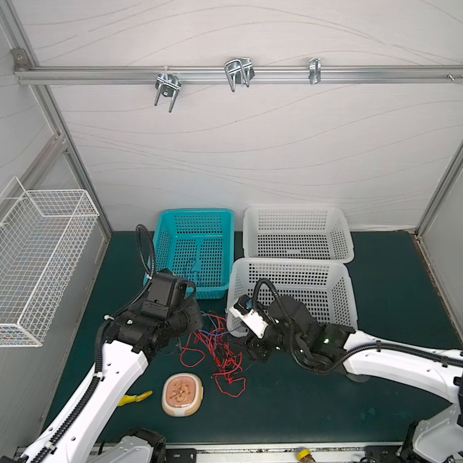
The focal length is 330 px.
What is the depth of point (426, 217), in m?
1.21
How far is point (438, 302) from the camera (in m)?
1.06
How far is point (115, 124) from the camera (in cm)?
93.3
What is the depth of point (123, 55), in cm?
80.9
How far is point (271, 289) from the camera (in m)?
0.56
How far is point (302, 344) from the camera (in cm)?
61.3
